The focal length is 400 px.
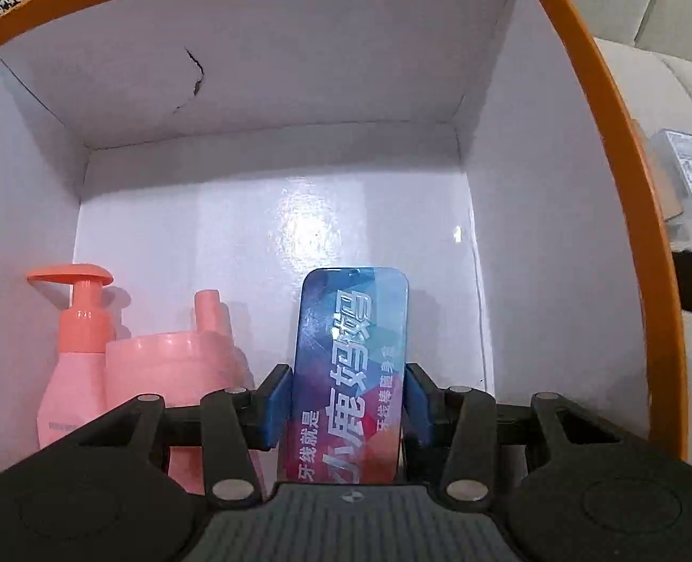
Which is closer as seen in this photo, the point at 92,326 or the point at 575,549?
the point at 575,549

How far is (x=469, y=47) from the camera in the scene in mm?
137

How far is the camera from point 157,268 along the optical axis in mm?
173

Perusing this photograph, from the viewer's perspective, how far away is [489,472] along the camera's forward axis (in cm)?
6.4

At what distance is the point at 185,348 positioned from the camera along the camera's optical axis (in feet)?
0.429

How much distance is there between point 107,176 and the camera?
0.183 m

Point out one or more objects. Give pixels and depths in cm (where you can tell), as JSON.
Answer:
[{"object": "pink jar", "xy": [163, 371], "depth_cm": 12.6}, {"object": "blue tin", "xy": [352, 377], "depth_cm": 13.1}, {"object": "pink pump bottle", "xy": [75, 349], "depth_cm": 13.6}, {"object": "orange box", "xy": [665, 327]}]

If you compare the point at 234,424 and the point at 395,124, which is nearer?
the point at 234,424

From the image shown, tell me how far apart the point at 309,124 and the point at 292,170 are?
27mm

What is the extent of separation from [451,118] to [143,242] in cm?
16.4

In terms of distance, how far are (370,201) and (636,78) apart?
0.352m

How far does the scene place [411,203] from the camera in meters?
0.180

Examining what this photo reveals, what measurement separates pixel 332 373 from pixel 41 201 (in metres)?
0.160

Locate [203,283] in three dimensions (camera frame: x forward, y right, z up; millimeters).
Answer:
(172, -64, -1)

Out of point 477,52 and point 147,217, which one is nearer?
point 477,52

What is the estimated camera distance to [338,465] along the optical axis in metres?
0.123

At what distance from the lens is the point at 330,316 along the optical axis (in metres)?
0.136

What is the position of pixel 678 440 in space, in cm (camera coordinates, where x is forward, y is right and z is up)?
(6.2, 7.6, -3.6)
